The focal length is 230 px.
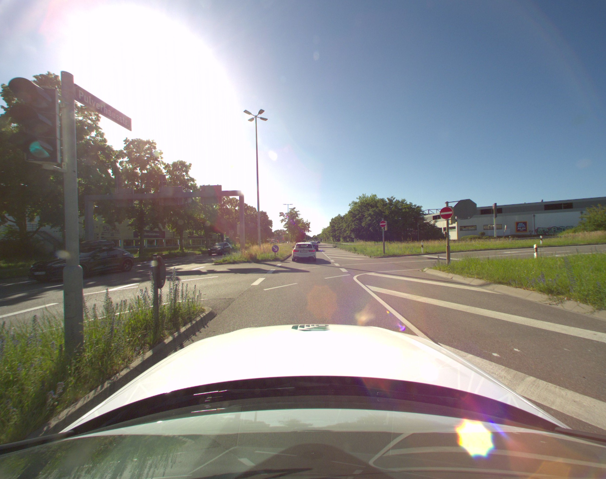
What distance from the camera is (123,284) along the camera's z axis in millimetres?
9013

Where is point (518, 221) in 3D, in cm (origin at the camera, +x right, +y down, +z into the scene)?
(4728, -363, 5066)

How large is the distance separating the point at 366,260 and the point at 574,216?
58.7 meters

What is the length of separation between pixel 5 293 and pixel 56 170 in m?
10.5

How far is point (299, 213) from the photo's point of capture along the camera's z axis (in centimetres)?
6160

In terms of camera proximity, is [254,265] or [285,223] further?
[285,223]

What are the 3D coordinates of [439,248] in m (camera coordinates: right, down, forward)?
(12.71, 0.94, 21.75)

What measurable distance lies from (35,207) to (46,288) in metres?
15.0

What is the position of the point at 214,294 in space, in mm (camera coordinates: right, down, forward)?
(-2734, 1637, 6686)

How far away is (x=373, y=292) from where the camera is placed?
6607 mm

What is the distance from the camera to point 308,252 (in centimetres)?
1599

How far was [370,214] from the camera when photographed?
61.4 meters

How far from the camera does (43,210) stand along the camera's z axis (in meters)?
20.1

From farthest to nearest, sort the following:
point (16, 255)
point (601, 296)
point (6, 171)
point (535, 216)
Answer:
point (535, 216) > point (16, 255) > point (6, 171) > point (601, 296)

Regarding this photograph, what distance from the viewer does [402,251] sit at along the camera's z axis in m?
21.4

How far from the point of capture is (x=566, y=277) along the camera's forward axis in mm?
6228

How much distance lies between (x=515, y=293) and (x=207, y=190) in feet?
68.1

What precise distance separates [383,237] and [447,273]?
5550cm

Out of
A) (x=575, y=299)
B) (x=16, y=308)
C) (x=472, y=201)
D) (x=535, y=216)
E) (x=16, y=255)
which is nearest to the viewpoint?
(x=575, y=299)

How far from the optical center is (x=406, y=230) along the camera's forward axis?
57.9 meters

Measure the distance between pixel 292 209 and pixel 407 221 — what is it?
29.4m

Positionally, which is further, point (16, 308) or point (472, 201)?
point (472, 201)

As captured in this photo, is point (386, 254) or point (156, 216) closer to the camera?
point (386, 254)
